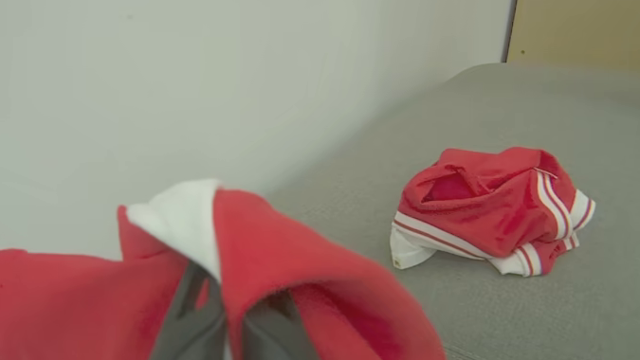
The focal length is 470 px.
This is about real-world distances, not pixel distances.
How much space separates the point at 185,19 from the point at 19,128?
9.74 inches

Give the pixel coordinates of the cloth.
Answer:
[354,319]

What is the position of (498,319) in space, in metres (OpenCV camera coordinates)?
(0.157, 0.125, 0.443)

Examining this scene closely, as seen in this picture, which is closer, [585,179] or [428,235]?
[428,235]

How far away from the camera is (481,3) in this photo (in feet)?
4.89

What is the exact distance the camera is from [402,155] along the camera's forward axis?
2.314 ft

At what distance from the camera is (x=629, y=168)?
674mm

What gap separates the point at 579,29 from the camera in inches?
62.32

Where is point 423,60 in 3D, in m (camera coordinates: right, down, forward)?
(0.259, -0.304, 1.247)

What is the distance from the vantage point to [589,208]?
0.49m

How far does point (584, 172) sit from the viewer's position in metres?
0.66

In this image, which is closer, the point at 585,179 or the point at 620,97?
the point at 585,179

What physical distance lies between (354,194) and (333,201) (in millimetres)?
30

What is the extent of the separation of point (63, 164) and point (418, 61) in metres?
0.96

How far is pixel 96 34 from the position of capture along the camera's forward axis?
1.565ft

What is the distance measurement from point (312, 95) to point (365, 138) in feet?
0.45

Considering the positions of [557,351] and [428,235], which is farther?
[428,235]

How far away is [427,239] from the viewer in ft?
1.54
